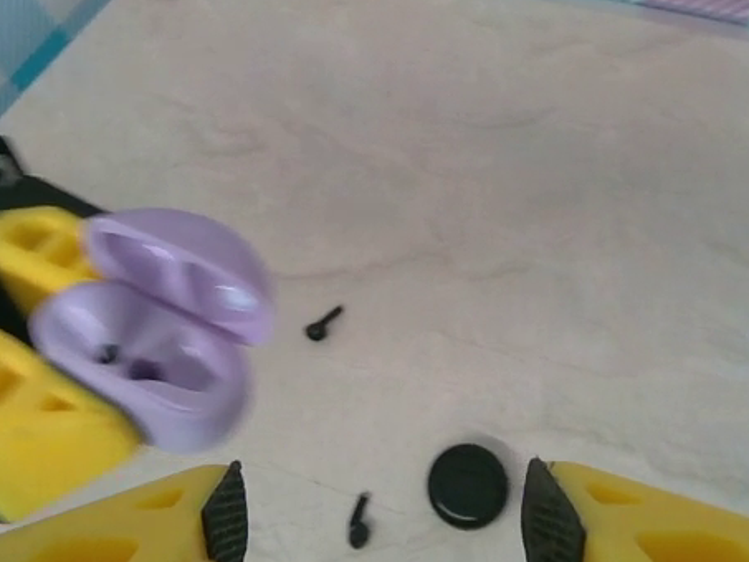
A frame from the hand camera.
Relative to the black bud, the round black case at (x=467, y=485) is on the right in the image.
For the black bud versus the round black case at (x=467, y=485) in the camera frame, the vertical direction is up.
